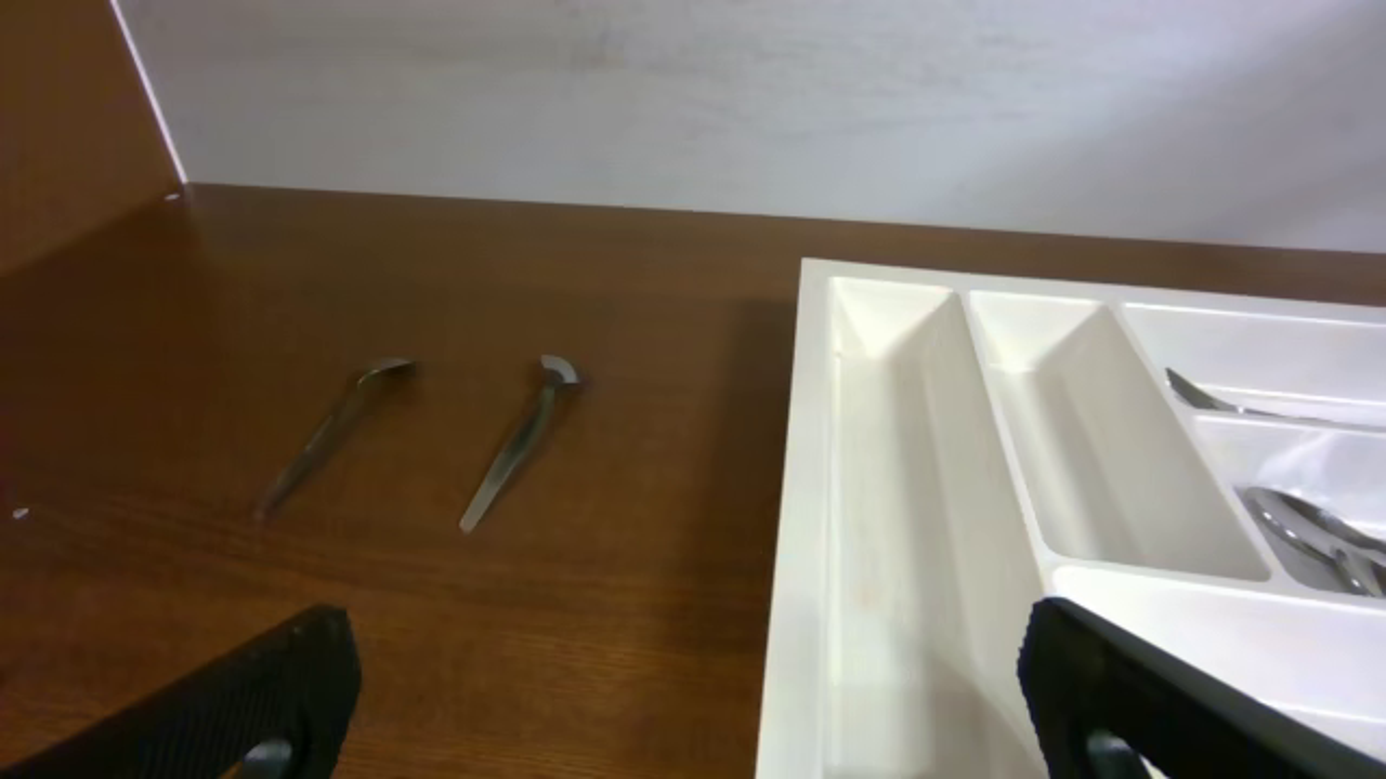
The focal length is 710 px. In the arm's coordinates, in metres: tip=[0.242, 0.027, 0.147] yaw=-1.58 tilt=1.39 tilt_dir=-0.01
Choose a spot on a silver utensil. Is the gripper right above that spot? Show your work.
Silver utensil: at (393, 366)
Spot straight below the gripper: below the picture
Error right in the picture: about -0.179 m
Error up in the picture: about 0.287 m
Picture right, in the arm's axes = (cos(yaw), sin(yaw)) = (cos(-1.58), sin(-1.58)) = (-0.009, -1.000)
Picture up, in the arm's axes = (-sin(yaw), cos(yaw)) = (1.000, -0.009)
Move = error right * picture right + error up * picture up = -0.179 * (-0.009, -1.000) + 0.287 * (1.000, -0.009) = (0.289, 0.176) m
New position = tip + move = (0.242, 0.027) + (0.289, 0.176) = (0.531, 0.203) m
Length of the move = sqrt(0.289^2 + 0.176^2) = 0.338 m
Lined up (within 0.02 m)? 0.338 >= 0.02, so no
